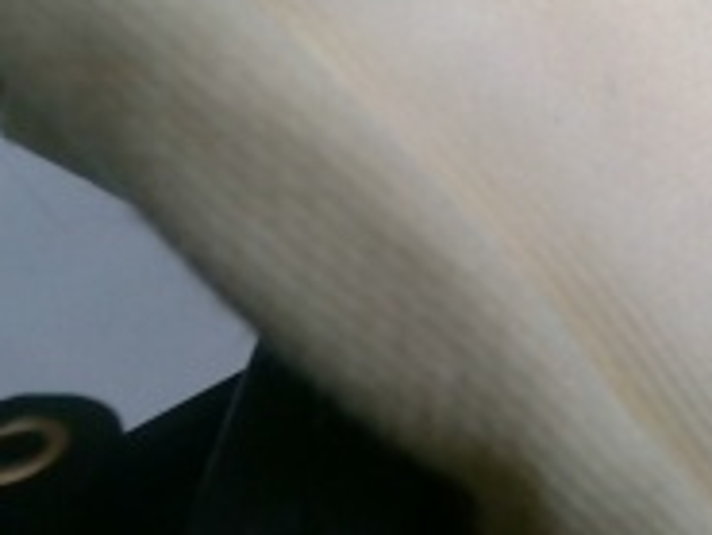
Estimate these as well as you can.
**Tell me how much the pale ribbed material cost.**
Can't tell from a photo.

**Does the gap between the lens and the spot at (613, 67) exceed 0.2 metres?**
no

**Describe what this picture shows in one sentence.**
A blurry close-up shows pale, cream-coloured material with a ribbed band running diagonally, above dark parts with a copper-coloured ring at the lower left and a plain greyish-blue area behind.

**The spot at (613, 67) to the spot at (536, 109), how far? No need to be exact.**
0.01 metres

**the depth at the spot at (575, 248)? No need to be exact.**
0.06 metres

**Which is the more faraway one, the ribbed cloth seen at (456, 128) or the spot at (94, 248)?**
the spot at (94, 248)

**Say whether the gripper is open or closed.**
Can't tell from this view.

